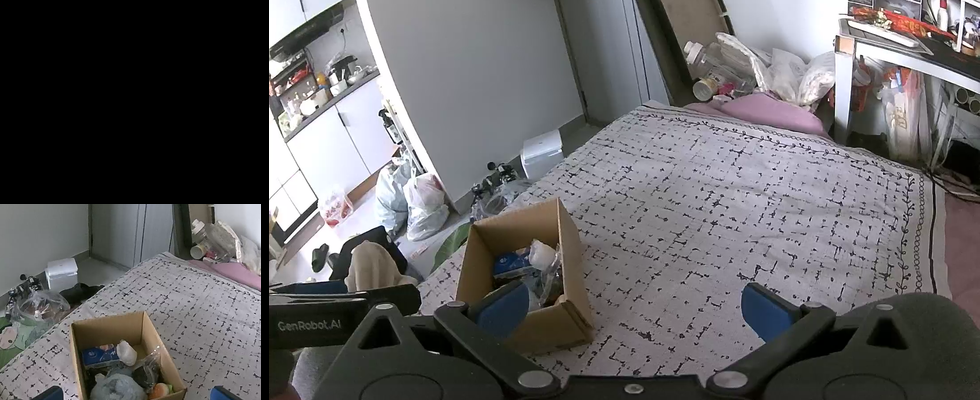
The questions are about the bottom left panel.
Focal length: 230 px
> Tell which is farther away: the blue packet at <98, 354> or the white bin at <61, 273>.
the white bin
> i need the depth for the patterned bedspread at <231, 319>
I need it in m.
0.590m
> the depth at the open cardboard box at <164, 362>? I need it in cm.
38.8cm
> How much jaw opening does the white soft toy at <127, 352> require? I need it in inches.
1.4in
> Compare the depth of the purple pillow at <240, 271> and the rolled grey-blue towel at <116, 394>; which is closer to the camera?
the rolled grey-blue towel
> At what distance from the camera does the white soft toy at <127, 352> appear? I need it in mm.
432mm
